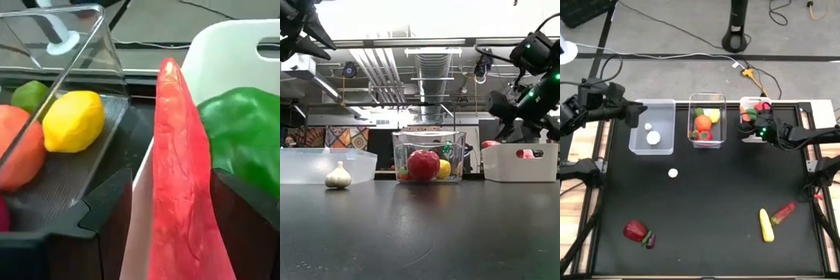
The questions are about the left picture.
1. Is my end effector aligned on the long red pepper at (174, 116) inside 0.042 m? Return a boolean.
True
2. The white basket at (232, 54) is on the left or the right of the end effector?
Right
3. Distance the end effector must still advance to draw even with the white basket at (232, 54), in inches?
4.2 in
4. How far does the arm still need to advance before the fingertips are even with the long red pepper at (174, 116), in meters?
0.025 m
